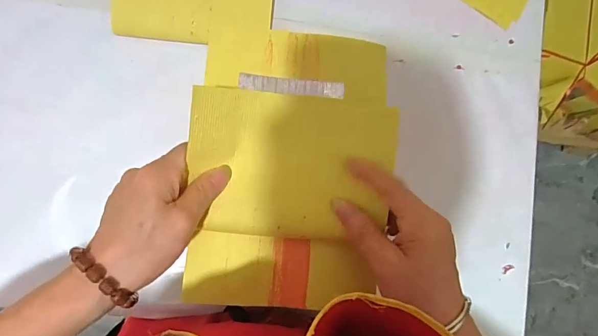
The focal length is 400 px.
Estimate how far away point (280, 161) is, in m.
0.271
